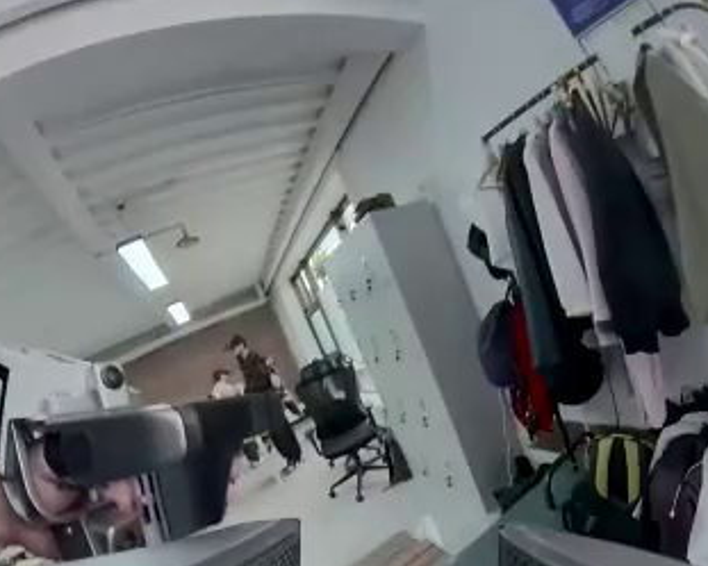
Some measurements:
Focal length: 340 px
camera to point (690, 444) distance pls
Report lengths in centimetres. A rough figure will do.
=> 61 cm from the camera.
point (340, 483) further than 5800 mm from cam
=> No
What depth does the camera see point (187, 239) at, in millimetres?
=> 2783 mm, roughly.
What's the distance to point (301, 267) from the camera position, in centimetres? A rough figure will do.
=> Around 541 cm.
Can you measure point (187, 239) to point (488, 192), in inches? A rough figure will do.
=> That's roughly 96 in.
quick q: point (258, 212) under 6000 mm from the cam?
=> Yes
